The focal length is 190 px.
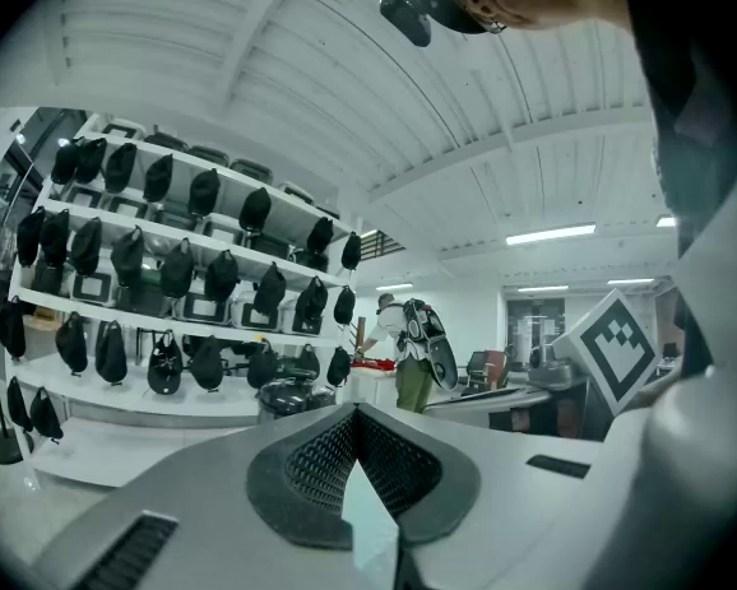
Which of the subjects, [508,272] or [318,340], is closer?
[318,340]

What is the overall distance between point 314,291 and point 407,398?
119.2 centimetres

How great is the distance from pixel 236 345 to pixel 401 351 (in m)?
2.274

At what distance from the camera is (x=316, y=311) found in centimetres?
110.8

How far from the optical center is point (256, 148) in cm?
143.5

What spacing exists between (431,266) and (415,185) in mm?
2749

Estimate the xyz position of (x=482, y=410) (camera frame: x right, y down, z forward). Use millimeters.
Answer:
(80, 78, 109)

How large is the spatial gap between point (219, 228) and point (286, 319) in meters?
0.714

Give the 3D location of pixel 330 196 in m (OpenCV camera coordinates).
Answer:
(-0.416, -1.131, 2.065)

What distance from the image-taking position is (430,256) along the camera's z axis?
3575 millimetres

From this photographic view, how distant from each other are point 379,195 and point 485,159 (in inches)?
48.27

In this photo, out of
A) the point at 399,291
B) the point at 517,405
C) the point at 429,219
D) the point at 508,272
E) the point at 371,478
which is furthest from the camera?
the point at 399,291

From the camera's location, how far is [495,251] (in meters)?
3.061

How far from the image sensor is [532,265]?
352.8 centimetres

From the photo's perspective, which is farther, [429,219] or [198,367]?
[429,219]

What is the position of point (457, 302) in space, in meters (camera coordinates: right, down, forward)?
(2.087, 0.164, 4.353)

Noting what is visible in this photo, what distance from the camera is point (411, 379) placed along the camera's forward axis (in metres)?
1.533

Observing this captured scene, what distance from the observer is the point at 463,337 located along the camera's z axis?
161.65 inches

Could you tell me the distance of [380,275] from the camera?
542.3 cm

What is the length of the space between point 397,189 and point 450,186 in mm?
686

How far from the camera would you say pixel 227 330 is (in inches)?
30.96

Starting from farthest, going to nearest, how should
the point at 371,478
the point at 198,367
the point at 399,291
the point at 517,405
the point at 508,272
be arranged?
the point at 399,291
the point at 508,272
the point at 198,367
the point at 517,405
the point at 371,478
